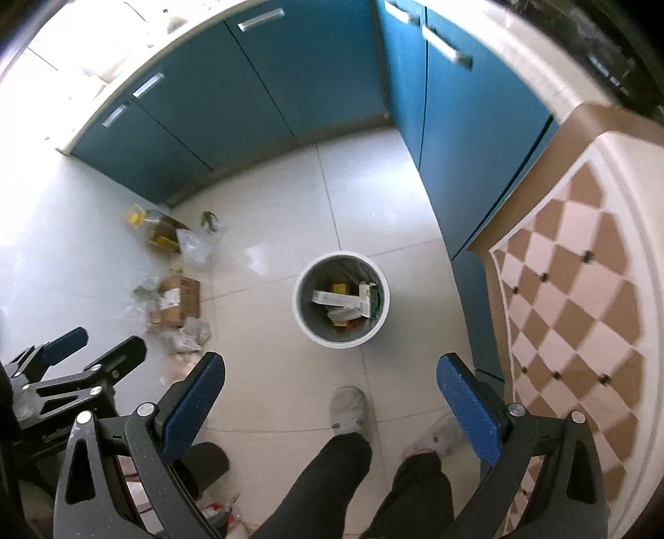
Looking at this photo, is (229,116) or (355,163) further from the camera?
(355,163)

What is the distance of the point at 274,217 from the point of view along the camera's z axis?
1009 mm

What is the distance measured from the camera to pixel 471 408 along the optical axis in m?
0.076

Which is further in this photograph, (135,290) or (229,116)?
(135,290)

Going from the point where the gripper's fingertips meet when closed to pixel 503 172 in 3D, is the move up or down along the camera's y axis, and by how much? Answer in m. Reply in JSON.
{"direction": "up", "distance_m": 0.196}

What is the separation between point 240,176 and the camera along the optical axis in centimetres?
110.1

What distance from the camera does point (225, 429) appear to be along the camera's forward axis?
0.907 metres

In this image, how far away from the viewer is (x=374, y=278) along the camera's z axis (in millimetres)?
673

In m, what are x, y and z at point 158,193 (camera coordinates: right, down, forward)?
(-0.870, -0.439, 1.035)

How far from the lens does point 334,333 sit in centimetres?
75.0

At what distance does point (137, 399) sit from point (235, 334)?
509 millimetres

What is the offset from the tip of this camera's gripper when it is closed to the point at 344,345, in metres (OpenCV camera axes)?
(0.031, 0.117, 0.475)

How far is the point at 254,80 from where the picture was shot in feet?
2.045

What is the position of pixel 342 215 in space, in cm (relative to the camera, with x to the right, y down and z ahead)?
(4.3, -24.1, 93.5)

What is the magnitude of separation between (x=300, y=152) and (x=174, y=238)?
69.3cm

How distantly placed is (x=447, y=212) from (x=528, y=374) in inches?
19.33

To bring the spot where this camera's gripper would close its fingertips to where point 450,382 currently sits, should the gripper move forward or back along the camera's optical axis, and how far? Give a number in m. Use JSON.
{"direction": "back", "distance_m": 0.033}

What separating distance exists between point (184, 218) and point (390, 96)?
1.113m

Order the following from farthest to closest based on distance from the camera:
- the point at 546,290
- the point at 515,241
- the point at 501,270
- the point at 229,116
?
the point at 229,116, the point at 501,270, the point at 515,241, the point at 546,290

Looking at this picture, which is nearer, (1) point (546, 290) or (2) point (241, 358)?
(1) point (546, 290)

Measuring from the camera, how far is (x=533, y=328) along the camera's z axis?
259 millimetres

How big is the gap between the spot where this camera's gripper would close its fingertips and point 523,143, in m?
0.318

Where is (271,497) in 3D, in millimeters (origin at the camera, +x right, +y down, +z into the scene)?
(-259, 942, 806)

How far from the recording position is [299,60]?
58.6 cm

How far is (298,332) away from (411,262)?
463 millimetres

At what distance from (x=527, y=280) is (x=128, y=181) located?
1.410 meters

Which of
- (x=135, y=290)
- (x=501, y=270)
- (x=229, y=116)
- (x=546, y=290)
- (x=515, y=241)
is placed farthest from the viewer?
(x=135, y=290)
